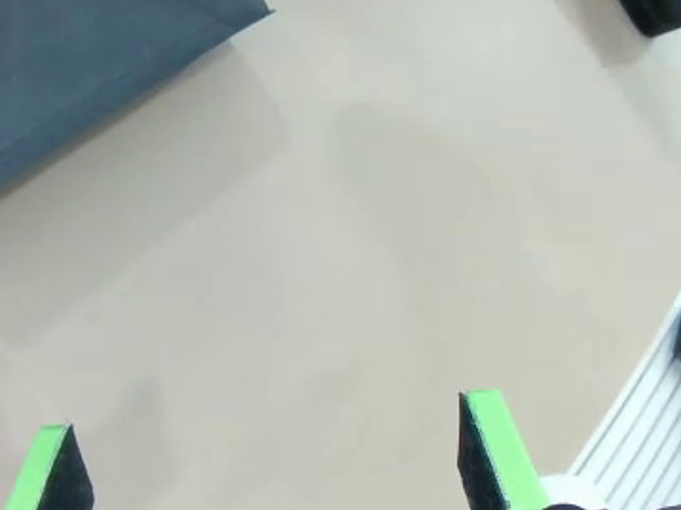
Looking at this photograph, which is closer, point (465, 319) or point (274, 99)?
point (274, 99)

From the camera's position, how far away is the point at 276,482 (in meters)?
0.385

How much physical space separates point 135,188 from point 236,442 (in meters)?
0.155

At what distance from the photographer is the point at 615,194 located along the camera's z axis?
571mm

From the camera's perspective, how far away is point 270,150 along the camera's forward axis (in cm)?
41.8

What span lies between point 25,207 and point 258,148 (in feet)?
0.476

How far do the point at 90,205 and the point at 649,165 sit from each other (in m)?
0.498

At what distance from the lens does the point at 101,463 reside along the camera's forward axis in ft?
1.117

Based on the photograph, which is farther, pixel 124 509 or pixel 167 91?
pixel 167 91

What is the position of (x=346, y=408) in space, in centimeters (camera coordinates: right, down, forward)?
(0.5, 9.4, 41.5)

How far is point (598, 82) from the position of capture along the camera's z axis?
1.931 feet

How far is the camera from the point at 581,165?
21.79 inches

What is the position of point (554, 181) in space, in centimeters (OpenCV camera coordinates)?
(17.3, -5.8, 53.4)

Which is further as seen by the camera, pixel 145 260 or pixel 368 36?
pixel 368 36

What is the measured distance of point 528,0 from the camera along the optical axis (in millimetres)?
562

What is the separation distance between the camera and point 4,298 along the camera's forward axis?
330 mm

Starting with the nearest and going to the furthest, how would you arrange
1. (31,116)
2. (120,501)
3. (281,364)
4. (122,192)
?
(31,116) → (120,501) → (122,192) → (281,364)

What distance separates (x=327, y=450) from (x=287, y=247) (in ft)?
0.411

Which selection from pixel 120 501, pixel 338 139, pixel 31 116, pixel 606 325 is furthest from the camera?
pixel 606 325

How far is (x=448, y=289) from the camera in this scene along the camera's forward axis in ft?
1.527

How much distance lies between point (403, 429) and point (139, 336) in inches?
7.02

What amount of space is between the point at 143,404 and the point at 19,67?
189 millimetres

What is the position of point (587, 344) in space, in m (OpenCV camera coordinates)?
(0.198, 0.071, 0.524)
